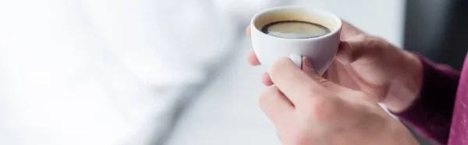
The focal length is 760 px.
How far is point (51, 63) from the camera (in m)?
0.735
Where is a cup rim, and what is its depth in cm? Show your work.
Position in the image: (297, 8)
Endpoints: (251, 19), (342, 24)
Size in the image = sqrt((342 - 251)**2 + (24 - 19)**2) = 91 px
Real size ~ 8.8 cm
Distance from the camera = focal length * real size / size in the image = 760 * 8.8 / 91 = 73.5 cm
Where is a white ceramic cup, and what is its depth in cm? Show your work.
Position in the image: (296, 46)
Endpoints: (251, 35), (338, 40)
Size in the image = sqrt((338 - 251)**2 + (40 - 35)**2) = 87 px
Real size ~ 8.1 cm
Distance from the camera = focal length * real size / size in the image = 760 * 8.1 / 87 = 70.8 cm
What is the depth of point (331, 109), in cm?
62.5
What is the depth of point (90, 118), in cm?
84.6
